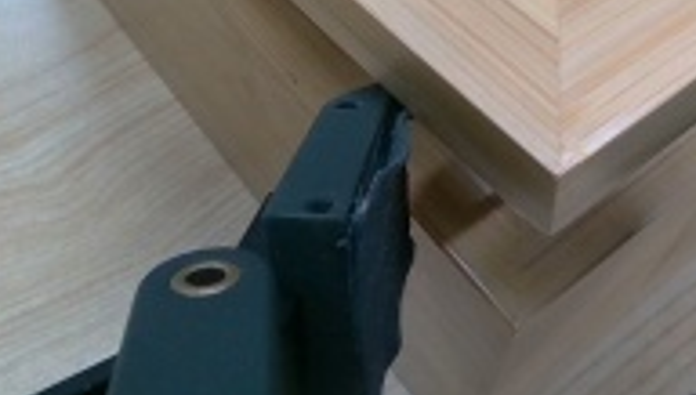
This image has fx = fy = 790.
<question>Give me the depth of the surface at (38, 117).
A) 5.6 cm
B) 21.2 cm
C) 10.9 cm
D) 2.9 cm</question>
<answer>B</answer>
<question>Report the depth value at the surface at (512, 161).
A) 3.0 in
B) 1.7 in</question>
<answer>A</answer>
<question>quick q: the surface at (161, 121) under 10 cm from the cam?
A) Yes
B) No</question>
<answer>B</answer>
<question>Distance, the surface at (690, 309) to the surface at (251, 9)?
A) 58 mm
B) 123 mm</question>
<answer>B</answer>
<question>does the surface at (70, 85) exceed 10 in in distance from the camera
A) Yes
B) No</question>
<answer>B</answer>
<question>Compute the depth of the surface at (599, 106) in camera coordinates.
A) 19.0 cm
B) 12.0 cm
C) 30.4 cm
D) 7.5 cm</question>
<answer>D</answer>
